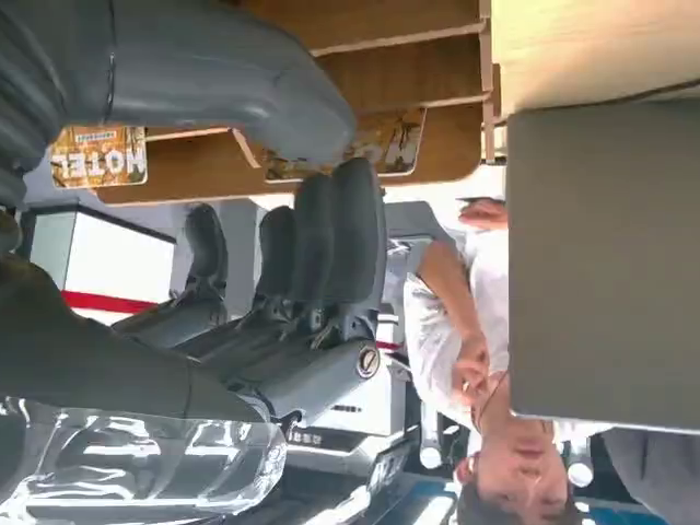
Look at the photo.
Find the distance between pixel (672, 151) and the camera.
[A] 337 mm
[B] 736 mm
A
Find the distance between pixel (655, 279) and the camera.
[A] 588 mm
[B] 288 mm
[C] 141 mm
B
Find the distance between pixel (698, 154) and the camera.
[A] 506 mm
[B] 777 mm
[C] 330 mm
C
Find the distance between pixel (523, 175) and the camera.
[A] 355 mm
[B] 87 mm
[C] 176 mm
A
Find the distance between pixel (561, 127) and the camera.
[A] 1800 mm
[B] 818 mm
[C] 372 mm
C
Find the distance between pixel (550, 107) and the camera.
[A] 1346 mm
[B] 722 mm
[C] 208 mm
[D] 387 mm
D
